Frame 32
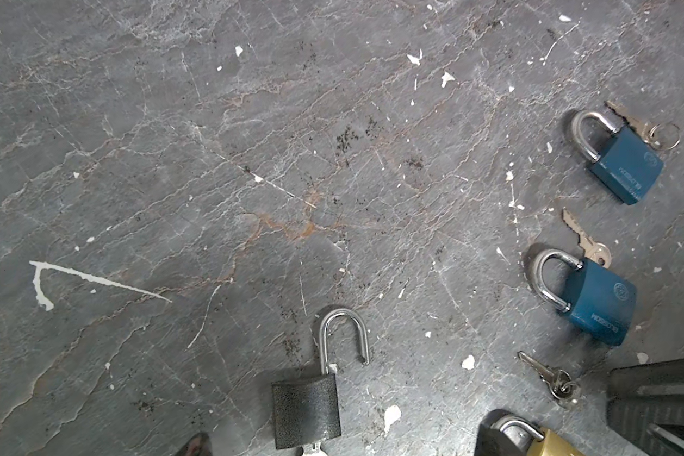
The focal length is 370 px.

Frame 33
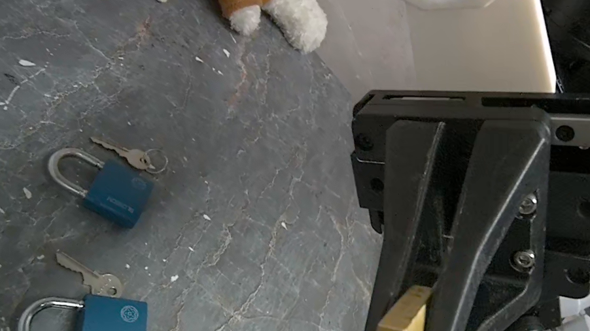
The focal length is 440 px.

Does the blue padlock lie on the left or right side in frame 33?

left

